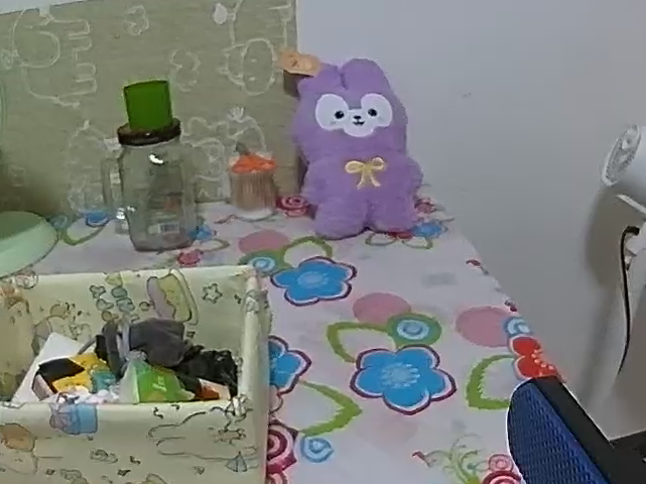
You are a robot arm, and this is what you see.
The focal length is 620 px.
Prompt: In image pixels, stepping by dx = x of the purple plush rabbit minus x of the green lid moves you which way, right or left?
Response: Right.

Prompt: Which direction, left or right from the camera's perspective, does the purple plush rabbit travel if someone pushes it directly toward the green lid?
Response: Left.

